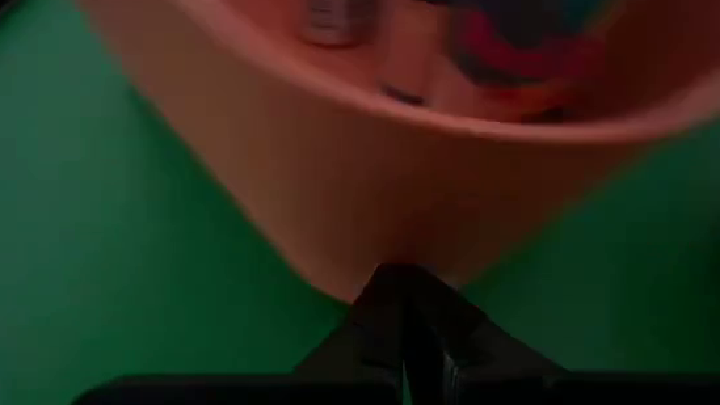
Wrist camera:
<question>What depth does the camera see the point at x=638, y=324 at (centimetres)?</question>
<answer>17.5cm</answer>
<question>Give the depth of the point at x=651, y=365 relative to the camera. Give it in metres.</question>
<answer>0.165m</answer>
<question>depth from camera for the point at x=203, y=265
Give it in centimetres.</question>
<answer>18.0cm</answer>
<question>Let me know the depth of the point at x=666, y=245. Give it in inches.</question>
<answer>7.9in</answer>
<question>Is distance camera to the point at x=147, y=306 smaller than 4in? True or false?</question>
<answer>false</answer>
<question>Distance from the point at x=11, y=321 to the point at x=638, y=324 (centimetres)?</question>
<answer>25.2cm</answer>
